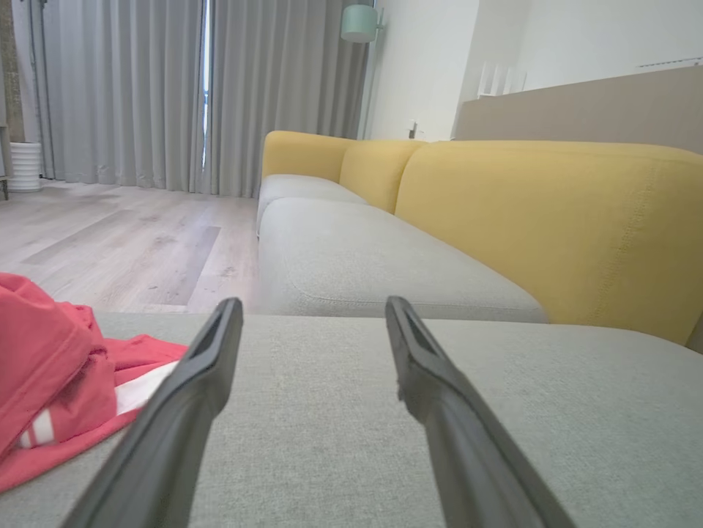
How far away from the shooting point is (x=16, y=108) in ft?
7.497

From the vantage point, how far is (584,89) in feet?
3.926

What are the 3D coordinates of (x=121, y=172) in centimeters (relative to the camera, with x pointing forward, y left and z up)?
(317.0, 216.1, 86.6)

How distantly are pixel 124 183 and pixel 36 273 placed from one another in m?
2.366

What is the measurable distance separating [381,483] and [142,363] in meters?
0.209

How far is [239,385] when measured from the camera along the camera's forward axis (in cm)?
28.7

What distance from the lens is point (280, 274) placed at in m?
0.744

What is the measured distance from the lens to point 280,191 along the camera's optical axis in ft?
5.825

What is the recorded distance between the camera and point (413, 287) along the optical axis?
2.292 ft

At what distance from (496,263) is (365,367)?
0.761 meters

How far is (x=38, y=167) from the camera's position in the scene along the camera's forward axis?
241.9cm

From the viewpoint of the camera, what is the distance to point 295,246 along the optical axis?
2.805 ft

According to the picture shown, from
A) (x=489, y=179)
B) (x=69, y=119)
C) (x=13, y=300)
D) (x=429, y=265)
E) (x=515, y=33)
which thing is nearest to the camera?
(x=13, y=300)

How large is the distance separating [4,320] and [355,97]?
3.738 m

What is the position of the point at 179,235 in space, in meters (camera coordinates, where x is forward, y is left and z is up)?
(1.952, 0.979, 0.162)

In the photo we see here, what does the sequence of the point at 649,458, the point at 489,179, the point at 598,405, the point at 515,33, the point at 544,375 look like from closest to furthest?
the point at 649,458, the point at 598,405, the point at 544,375, the point at 489,179, the point at 515,33

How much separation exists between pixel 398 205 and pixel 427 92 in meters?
0.926

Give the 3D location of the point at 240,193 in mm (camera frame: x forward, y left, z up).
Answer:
(3503, 1103, 698)

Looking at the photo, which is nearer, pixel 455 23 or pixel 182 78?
pixel 455 23

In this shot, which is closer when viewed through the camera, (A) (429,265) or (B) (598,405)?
(B) (598,405)

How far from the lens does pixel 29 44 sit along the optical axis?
2.675 m

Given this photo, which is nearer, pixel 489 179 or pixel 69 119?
pixel 489 179

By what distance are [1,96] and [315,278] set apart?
124.80 inches
